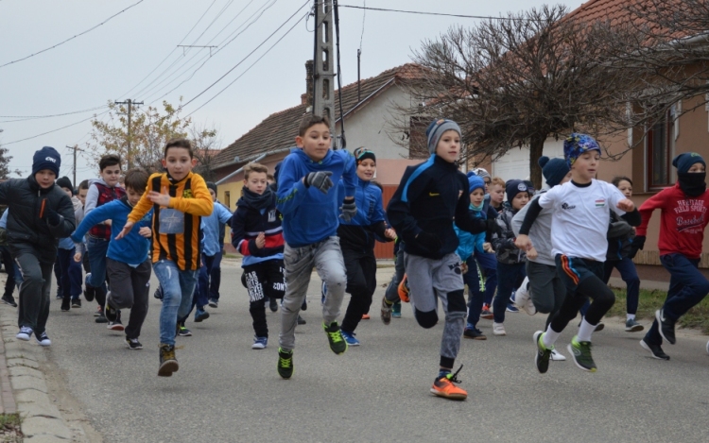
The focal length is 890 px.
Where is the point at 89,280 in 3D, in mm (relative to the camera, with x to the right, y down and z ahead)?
(-3243, 717, 10914)

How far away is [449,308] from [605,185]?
1.75 m

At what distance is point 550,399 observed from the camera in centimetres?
641

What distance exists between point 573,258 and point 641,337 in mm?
3598

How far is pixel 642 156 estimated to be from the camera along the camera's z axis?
17016 mm

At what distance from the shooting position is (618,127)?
13688mm

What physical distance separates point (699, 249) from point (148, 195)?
5.28 metres

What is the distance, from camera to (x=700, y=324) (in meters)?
10.7

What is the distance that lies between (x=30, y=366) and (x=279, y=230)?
2848 millimetres

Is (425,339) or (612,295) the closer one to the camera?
(612,295)

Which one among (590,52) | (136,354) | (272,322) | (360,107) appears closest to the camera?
(136,354)

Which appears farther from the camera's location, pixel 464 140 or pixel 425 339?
pixel 464 140

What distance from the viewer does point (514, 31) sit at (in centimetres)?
1560

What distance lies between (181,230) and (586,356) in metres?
3.37

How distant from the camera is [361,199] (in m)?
9.35

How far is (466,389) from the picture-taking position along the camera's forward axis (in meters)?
6.77

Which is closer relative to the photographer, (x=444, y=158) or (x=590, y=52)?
(x=444, y=158)

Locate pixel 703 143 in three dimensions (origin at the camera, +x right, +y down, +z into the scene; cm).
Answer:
(595, -134, 1521)

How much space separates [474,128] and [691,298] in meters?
8.24

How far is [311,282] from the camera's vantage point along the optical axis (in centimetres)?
1852

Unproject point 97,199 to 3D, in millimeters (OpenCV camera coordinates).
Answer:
(-2858, -242, 9938)

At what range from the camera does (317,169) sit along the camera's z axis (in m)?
6.82

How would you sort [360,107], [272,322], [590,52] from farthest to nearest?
[360,107]
[590,52]
[272,322]
